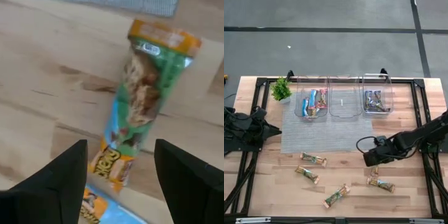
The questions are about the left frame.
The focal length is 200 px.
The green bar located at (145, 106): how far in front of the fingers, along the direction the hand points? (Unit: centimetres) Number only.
2.8

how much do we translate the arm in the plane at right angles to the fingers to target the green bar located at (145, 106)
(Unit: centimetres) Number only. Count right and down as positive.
[+1.7, -1.3]

